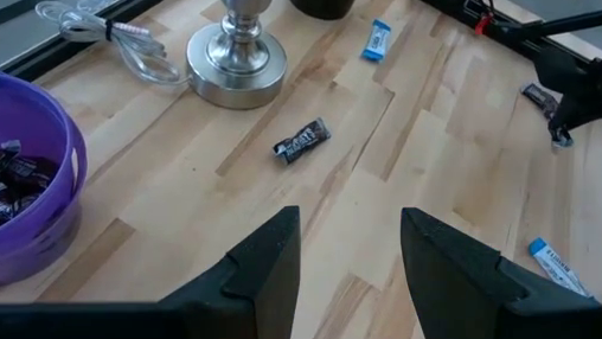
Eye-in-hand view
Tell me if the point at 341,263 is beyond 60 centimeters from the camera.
No

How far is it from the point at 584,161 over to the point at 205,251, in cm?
I get 58.0 centimeters.

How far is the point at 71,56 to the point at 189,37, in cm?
Looks like 14.4 centimeters.

